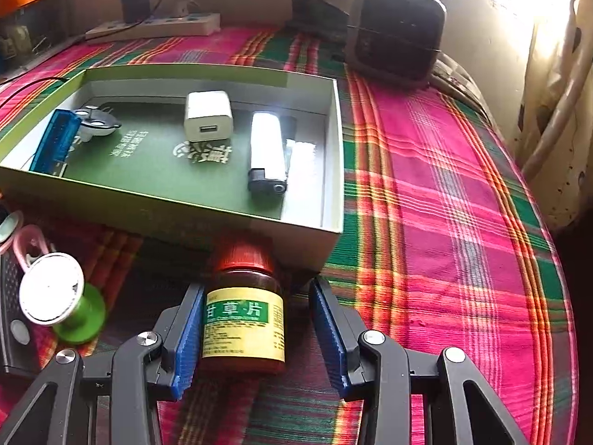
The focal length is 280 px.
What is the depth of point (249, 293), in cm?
9.8
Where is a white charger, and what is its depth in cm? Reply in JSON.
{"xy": [209, 118], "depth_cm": 18.1}
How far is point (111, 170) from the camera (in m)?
0.17
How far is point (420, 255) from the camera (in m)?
0.14
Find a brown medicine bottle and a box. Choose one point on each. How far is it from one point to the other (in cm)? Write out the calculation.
Brown medicine bottle: pixel (244, 306), depth ≈ 9.5 cm
Box: pixel (305, 227), depth ≈ 11.1 cm
Difference across the image ≈ 3.6 cm
Depth difference = 11.1 - 9.5 = 1.6 cm
Distance = sqrt(difference across the image^2 + depth difference^2) = sqrt(3.6^2 + 1.6^2) = 3.9 cm
